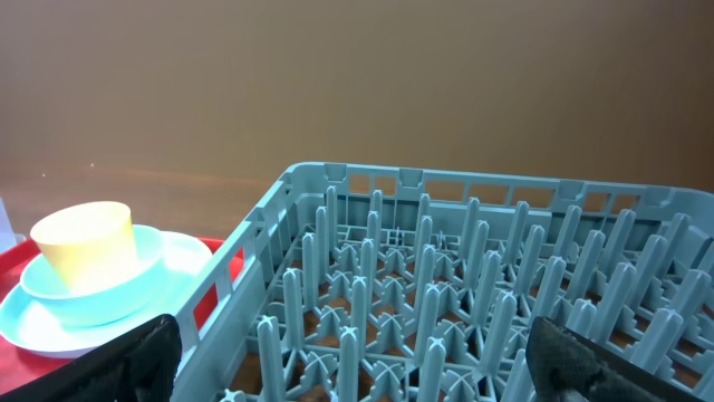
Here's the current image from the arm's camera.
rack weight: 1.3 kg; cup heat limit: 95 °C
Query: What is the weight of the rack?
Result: The rack weighs 1.3 kg.
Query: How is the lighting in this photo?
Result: The lighting is uneven, with the dishes on the left bright and washed out while the background is dimmer.
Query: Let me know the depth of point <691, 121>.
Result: Point <691, 121> sits about 52 cm away.
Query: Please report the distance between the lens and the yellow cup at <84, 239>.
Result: Close to 31 cm.
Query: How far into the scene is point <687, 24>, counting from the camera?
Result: That's 47 cm.
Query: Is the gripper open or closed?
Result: Wide open
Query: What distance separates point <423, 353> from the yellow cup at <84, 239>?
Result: Just about 30 cm.
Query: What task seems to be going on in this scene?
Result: The gripper seems to be loading dishes into a dish rack.
